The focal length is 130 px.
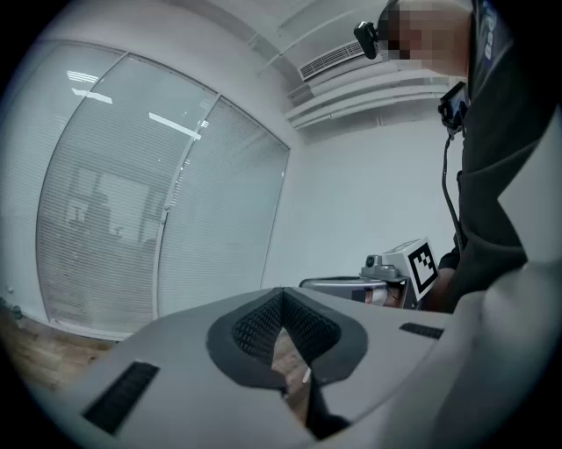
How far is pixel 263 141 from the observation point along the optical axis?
4.841ft

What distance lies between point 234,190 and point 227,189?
0.215ft

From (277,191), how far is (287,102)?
1.560 meters

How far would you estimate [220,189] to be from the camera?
1.166 metres

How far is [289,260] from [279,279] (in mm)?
279

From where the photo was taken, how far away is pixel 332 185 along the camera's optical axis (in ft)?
4.904

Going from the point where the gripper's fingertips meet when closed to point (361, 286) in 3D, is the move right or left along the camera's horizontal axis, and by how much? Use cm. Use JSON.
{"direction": "right", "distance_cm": 9.3}

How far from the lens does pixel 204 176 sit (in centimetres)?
104.3

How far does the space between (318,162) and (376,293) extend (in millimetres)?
1857

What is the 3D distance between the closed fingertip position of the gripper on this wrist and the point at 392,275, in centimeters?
13.2

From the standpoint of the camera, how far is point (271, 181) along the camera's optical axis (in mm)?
1614

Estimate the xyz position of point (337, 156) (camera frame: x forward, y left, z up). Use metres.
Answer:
(1.537, -0.726, 0.883)

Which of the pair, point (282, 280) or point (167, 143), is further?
point (282, 280)

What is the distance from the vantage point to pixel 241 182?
4.307 feet

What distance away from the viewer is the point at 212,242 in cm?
113.6

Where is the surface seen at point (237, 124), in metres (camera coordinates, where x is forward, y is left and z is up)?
(1.202, 0.476, 1.081)

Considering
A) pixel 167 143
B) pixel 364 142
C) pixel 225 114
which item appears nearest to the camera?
pixel 167 143

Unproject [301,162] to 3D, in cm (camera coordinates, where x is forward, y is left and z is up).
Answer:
(185.5, -29.8, 92.0)

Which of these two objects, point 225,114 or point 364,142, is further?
point 364,142

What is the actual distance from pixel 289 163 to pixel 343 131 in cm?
92.7

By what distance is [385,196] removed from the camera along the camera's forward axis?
1.128 meters

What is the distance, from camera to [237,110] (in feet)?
3.848

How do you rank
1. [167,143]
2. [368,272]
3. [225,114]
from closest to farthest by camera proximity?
[368,272]
[167,143]
[225,114]

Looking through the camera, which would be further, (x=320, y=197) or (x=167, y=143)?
(x=320, y=197)

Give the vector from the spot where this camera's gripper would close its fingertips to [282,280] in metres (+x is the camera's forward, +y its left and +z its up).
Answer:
(1.448, -0.001, -0.633)

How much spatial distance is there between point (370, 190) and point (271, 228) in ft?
3.974

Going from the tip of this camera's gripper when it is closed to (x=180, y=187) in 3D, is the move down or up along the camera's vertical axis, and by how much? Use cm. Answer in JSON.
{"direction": "up", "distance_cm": 35.8}
